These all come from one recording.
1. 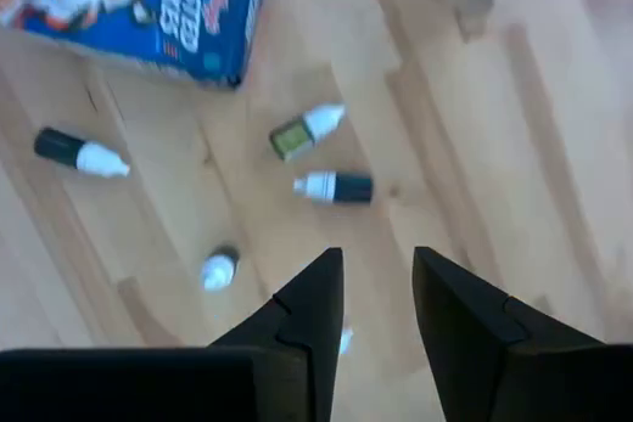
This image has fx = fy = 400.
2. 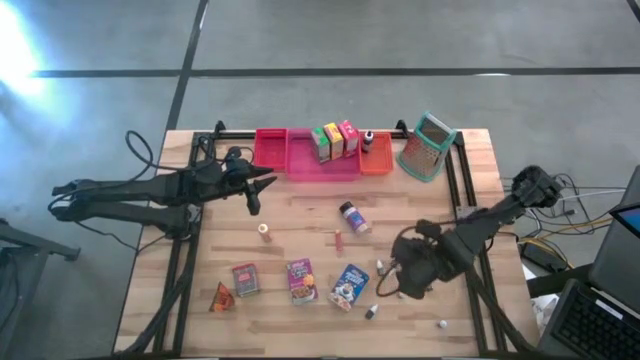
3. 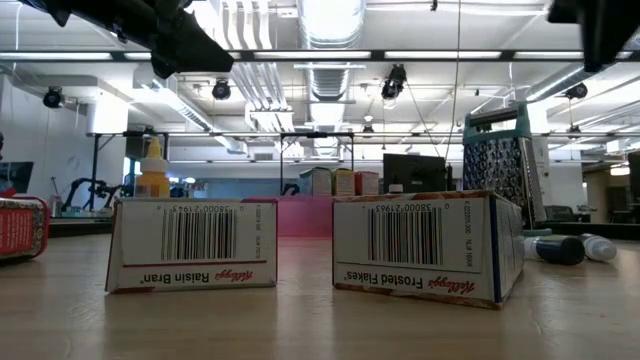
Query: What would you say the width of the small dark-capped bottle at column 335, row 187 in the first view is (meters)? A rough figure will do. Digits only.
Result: 0.02
